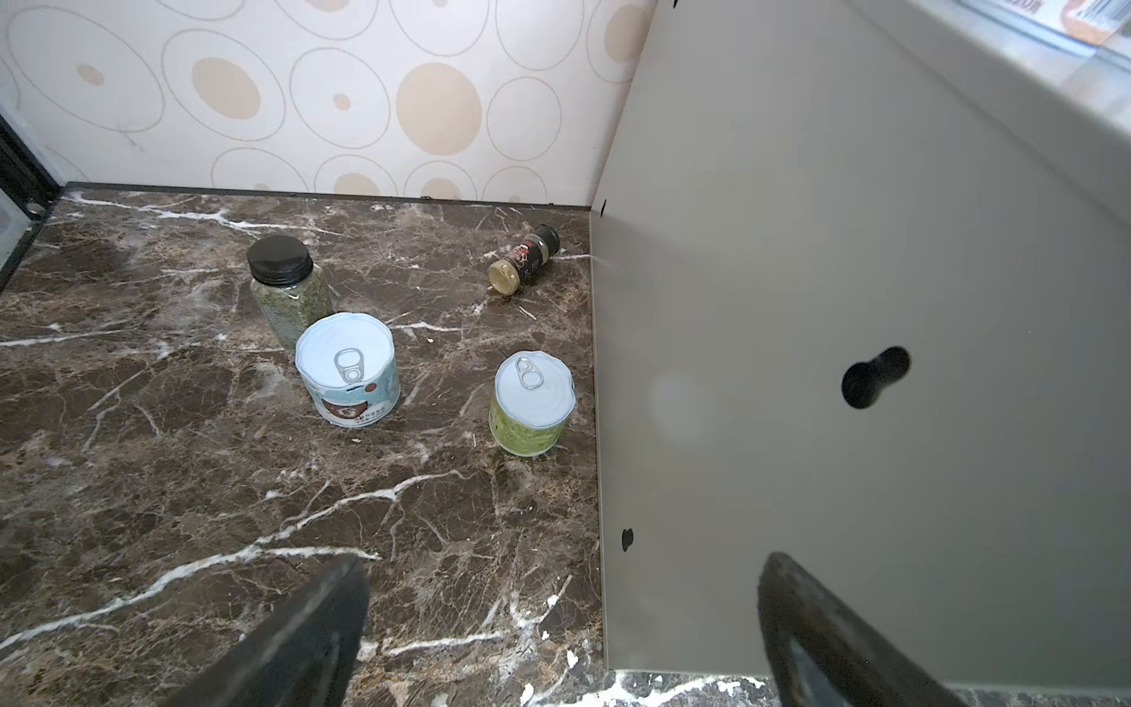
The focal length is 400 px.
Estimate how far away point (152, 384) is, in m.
0.341
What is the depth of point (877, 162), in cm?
13.7
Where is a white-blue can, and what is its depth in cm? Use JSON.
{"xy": [343, 349], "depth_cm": 33.3}
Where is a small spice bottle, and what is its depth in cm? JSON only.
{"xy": [288, 281], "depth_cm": 31.4}
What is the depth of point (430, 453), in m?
0.364
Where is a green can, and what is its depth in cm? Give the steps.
Pixel: (532, 401)
Opposite edges: (505, 449), (552, 356)
Span in pixels = sqrt((552 - 505)^2 + (449 - 356)^2) = 104 px
True span: about 9.3 cm
Depth = focal length * true span / span in pixels = 400 * 9.3 / 104 = 35.8 cm
